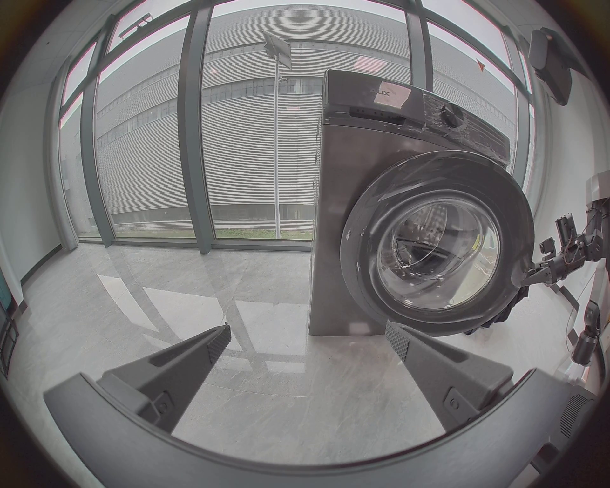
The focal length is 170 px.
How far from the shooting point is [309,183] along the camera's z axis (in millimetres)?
1059

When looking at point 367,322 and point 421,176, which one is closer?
point 421,176

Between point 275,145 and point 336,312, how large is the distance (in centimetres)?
99.4

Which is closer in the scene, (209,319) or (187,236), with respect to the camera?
(209,319)

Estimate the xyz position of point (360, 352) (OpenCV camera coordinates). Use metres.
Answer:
(0.222, 0.431, 0.568)

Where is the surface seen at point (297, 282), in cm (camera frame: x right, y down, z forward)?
(-4.1, 22.2, 93.7)

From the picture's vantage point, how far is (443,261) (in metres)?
0.44

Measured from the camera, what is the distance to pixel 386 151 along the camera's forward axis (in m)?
0.30

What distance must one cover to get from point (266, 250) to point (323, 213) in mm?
925

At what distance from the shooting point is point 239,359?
52.5 cm

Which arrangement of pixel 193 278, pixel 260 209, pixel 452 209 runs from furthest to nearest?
pixel 260 209
pixel 193 278
pixel 452 209

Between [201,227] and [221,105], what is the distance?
2.775ft

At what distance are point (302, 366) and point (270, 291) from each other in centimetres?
43.4

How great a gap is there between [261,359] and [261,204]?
3.095 feet

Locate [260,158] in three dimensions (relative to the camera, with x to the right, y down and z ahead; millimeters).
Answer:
(-286, -556, 980)

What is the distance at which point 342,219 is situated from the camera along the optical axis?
0.38 metres

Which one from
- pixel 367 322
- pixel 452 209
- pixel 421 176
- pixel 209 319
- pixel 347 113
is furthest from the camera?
pixel 209 319

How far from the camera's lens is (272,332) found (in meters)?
0.65

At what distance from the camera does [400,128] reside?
0.27 metres

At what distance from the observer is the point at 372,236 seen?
37.3 cm

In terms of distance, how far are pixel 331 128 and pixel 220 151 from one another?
3.247ft

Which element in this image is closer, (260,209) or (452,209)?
(452,209)

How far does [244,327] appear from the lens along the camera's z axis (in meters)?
0.66
